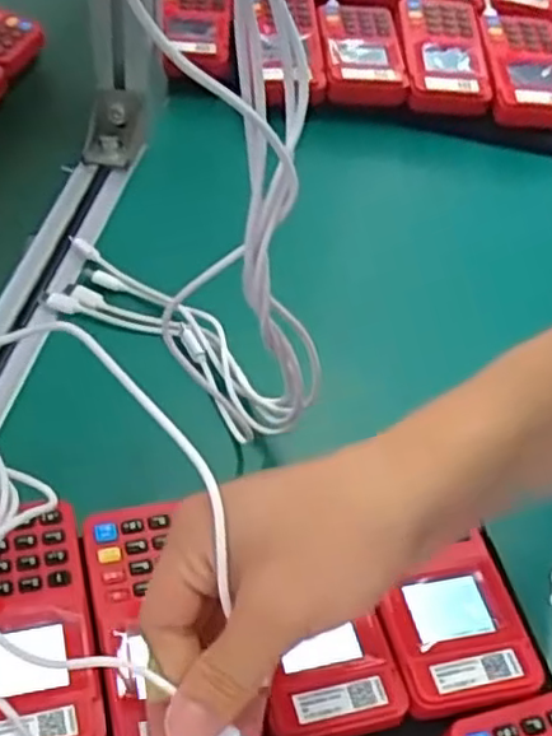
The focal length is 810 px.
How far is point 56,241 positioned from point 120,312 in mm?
76

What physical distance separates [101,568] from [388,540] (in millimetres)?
153

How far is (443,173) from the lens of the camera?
65.9 centimetres

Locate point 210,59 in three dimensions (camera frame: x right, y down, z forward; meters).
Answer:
(-0.050, -0.225, 0.620)

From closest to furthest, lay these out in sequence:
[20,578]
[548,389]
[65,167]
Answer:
1. [548,389]
2. [20,578]
3. [65,167]

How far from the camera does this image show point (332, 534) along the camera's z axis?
260 mm

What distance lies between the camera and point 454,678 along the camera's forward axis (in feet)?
1.124

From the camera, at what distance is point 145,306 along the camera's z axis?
49.2 cm

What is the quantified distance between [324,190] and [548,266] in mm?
191

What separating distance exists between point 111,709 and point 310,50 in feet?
1.708

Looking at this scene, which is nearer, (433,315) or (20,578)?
(20,578)

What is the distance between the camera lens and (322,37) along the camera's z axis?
0.666m

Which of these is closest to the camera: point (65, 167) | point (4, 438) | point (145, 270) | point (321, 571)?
point (321, 571)

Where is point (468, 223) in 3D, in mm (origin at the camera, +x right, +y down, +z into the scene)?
(148, -110, 666)

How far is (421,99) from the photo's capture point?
64.0 centimetres

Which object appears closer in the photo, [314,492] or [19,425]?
[314,492]

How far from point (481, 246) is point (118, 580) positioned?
1.440ft

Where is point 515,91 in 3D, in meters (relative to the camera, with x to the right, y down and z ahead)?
(0.173, -0.199, 0.636)

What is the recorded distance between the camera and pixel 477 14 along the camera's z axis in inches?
27.63

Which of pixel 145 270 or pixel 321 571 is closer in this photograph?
pixel 321 571

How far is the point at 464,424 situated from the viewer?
27.4cm

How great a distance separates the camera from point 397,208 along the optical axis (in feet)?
2.168

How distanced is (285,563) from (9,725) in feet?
0.456
